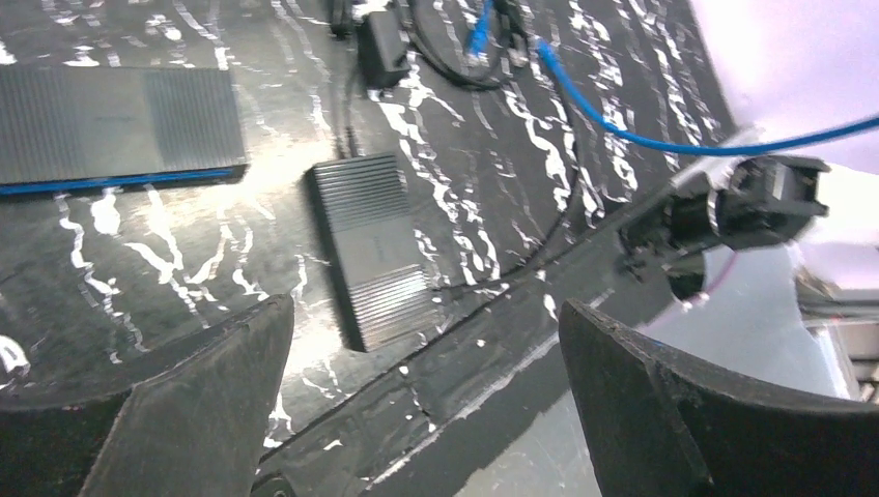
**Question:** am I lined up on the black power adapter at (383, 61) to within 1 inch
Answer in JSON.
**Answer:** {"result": false}

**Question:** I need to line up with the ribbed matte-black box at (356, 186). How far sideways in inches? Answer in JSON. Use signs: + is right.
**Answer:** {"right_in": -2.1}

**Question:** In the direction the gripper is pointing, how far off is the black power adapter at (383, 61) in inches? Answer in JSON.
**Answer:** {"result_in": 9.8}

